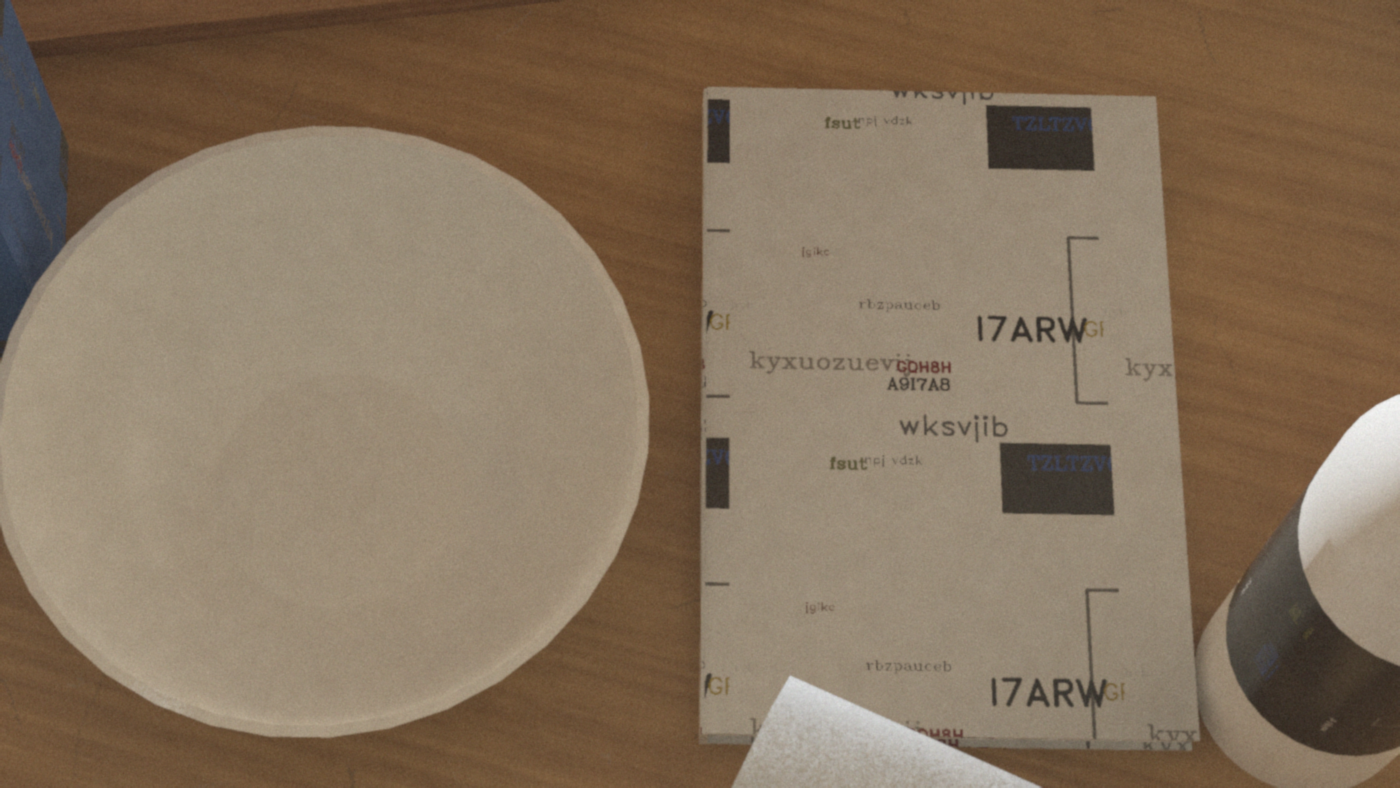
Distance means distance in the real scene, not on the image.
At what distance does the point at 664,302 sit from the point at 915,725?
0.143 metres

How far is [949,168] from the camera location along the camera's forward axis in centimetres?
75.2

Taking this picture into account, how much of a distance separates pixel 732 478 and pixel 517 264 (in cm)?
8.2

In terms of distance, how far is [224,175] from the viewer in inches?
27.55

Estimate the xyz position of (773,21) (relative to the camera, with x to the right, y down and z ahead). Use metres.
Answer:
(0.022, -0.111, 0.780)

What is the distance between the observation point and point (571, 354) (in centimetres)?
70.4

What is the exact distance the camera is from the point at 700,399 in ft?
2.407

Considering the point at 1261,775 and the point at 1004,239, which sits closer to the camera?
the point at 1261,775

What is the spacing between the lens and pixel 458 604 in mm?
700

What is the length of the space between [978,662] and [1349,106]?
212 millimetres

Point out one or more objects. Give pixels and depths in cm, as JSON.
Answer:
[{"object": "bowl", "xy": [320, 431], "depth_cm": 72.2}]

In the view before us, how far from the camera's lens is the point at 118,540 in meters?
0.693

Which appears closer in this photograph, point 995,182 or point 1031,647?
point 1031,647

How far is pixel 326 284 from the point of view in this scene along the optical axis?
2.383ft

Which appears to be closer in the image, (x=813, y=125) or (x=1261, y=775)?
(x=1261, y=775)

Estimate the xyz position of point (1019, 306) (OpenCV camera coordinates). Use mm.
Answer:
(90, -25, 736)

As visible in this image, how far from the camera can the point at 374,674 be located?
26.93 inches
